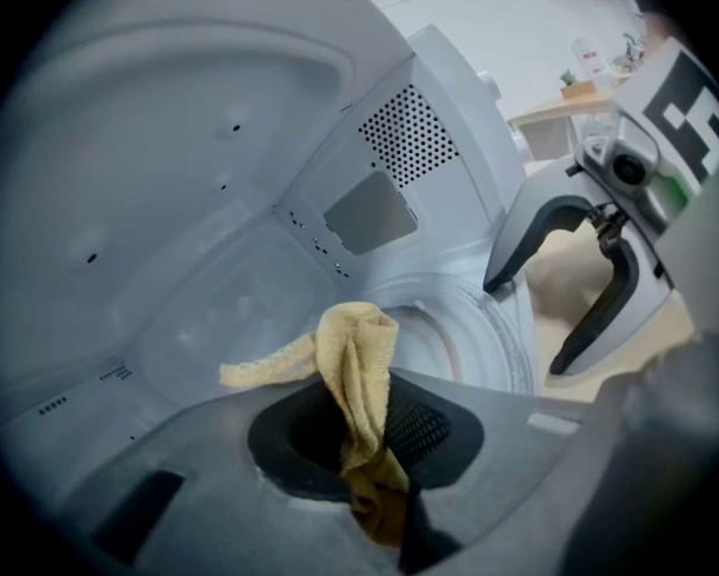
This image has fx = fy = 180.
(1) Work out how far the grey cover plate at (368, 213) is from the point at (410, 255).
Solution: 66mm.
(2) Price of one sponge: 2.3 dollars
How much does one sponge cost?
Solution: 2.3 dollars
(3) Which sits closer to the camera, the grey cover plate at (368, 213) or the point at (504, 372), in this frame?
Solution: The point at (504, 372).
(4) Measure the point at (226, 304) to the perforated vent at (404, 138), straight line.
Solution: 264mm.
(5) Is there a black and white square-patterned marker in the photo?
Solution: Yes, there is one at the upper right.
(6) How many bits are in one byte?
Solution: Eight bits
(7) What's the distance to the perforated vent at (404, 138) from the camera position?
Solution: 112mm.
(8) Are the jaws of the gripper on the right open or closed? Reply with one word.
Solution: Open
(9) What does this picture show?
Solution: A gripper's wide-angle camera looks into a pale appliance-like cavity with a yellow cloth in front of it, while another gripper is seen at the right.
